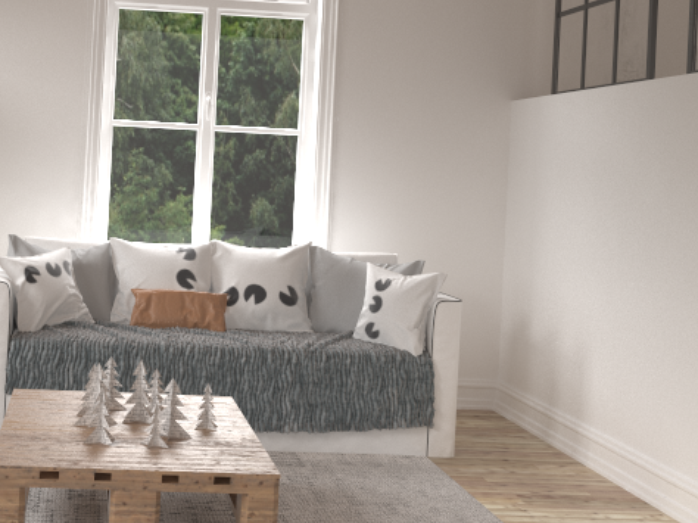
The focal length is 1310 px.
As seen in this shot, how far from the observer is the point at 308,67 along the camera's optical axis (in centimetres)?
655

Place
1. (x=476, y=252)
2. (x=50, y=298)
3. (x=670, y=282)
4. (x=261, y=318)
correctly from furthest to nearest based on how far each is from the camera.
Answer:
(x=476, y=252) > (x=261, y=318) > (x=50, y=298) > (x=670, y=282)

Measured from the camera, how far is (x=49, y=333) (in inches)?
203

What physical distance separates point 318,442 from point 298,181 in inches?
66.6

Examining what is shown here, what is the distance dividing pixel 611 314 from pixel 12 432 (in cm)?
253

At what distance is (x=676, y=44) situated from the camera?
6738 millimetres

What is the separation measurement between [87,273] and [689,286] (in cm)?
243

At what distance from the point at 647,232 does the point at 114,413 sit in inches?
83.0

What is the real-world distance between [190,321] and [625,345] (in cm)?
173

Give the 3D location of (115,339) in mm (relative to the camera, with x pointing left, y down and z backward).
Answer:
(927, 313, -5170)

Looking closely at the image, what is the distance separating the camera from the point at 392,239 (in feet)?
21.4

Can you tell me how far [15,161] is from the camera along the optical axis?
6122mm

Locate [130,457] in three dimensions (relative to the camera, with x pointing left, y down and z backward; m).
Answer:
(0.61, 0.54, -3.63)

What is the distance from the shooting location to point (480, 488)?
495 cm

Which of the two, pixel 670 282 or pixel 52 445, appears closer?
pixel 52 445

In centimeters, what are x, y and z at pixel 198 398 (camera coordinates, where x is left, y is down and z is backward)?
(54, 48, -464)

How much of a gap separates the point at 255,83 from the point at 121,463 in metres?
3.32

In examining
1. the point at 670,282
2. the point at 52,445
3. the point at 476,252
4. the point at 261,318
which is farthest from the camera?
the point at 476,252

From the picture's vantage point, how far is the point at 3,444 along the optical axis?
367cm

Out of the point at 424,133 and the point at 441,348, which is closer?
the point at 441,348

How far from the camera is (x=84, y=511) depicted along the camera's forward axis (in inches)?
164

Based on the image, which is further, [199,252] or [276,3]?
[276,3]

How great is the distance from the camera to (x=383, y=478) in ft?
16.3
